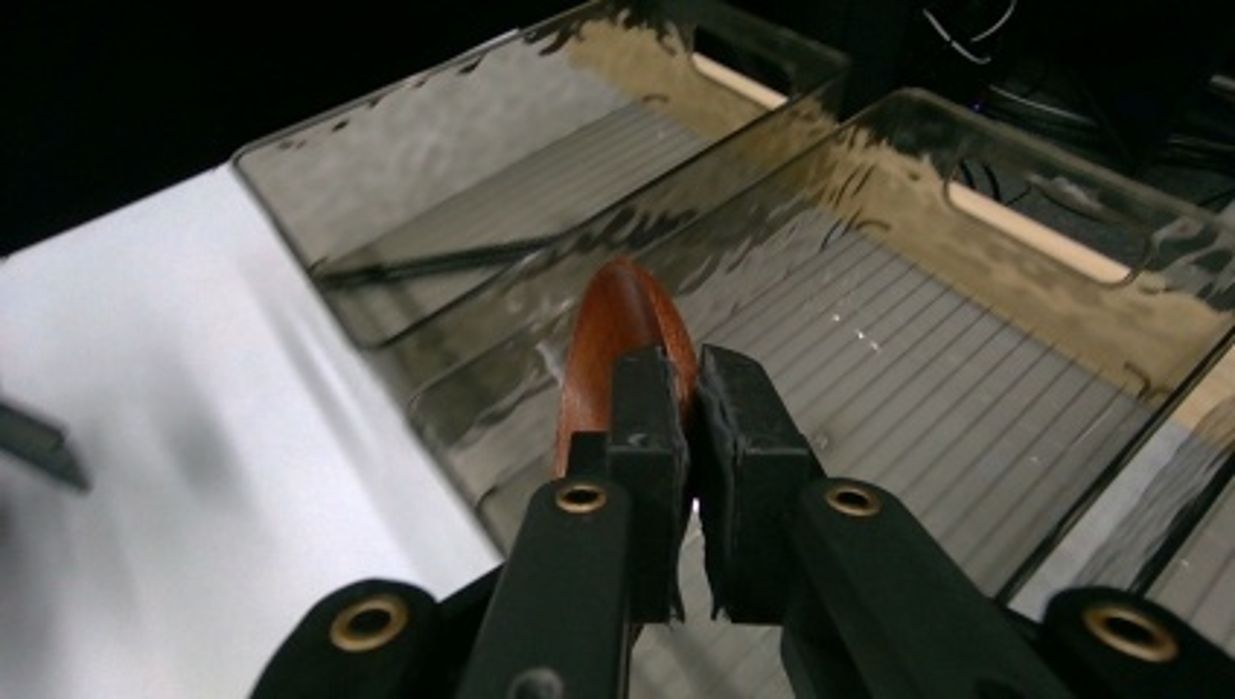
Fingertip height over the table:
0.146 meters
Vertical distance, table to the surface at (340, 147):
0.062 meters
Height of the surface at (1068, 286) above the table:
0.018 meters
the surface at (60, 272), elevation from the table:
0.000 meters
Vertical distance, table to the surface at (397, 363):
0.066 meters
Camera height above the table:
0.240 meters
